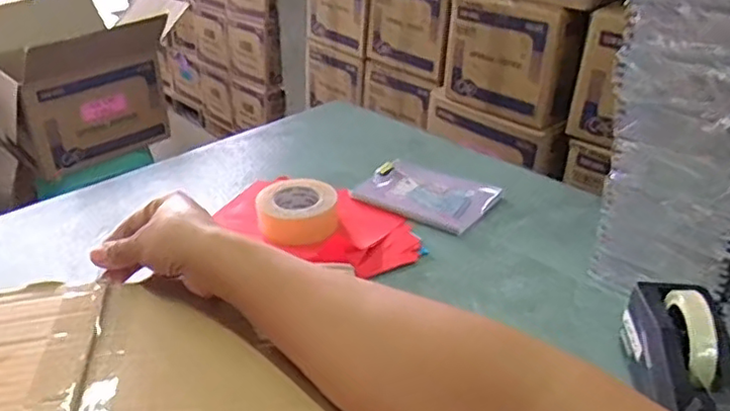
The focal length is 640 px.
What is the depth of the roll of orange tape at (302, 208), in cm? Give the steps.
Endpoints: (255, 212), (337, 212)
Real size ~ 13.2 cm
Size in pixels = 337 - 255 = 82 px
Depth = focal length * real size / size in pixels = 640 * 13.2 / 82 = 103.0 cm
